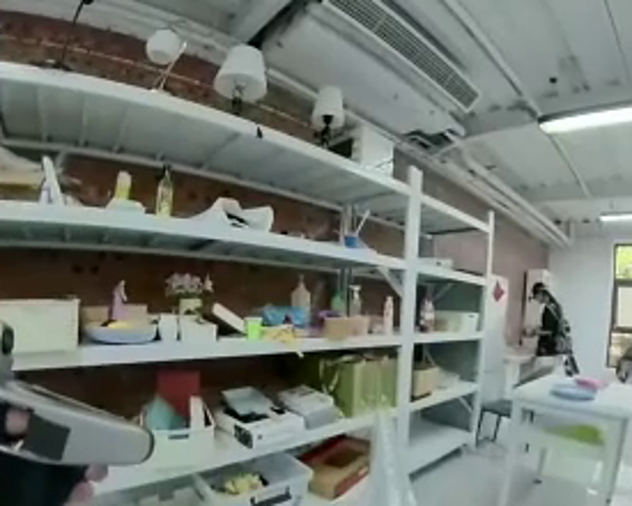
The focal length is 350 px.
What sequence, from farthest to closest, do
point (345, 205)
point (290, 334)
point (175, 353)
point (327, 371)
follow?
1. point (345, 205)
2. point (327, 371)
3. point (290, 334)
4. point (175, 353)

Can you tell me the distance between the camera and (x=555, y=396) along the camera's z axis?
54.18 inches

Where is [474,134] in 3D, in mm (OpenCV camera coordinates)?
(1343, -1094, 2912)

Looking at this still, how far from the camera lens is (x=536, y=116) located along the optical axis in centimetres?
212.6

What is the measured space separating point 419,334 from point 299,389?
0.801 metres

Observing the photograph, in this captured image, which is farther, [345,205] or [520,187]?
[520,187]

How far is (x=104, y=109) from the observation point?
4.192 ft

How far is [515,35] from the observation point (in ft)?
6.424

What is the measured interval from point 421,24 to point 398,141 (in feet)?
3.310

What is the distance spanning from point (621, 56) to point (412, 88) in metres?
1.439

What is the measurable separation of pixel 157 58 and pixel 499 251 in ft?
14.061

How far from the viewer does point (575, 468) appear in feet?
6.139

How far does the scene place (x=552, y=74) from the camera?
2.178 m

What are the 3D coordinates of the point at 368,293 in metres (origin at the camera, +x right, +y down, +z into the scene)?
(0.396, 0.298, 2.628)

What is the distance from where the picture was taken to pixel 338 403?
5.529ft

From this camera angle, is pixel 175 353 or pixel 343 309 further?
pixel 343 309

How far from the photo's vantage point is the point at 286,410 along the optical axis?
1527 millimetres

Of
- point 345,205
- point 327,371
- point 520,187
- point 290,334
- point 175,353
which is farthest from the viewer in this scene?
point 520,187

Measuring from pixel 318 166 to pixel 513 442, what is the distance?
1729 mm

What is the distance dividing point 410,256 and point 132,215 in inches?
55.09

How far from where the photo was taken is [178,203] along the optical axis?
74.58 inches

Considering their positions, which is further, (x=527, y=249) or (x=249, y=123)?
(x=527, y=249)

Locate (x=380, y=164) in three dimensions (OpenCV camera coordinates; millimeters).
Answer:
(346, -500, 1964)
